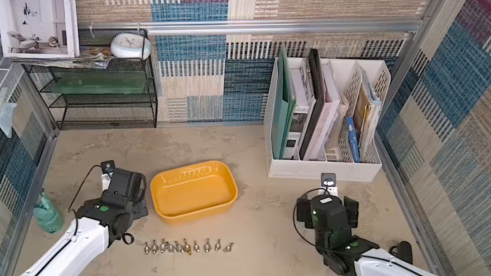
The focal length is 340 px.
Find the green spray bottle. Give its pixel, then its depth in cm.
(50, 220), 92.9 cm
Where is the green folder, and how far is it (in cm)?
(285, 105), 84.9 cm
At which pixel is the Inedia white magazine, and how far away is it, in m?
(38, 9), 0.795 m
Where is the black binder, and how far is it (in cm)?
(313, 55), 97.0 cm
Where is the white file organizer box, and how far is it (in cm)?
(322, 116), 88.1 cm
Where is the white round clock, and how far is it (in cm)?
(123, 44), 91.3 cm
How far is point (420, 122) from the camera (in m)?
1.016
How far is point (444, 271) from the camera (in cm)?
93.5
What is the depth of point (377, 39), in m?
1.025
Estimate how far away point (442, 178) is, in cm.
93.4
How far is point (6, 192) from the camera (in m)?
0.987
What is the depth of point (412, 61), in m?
1.042
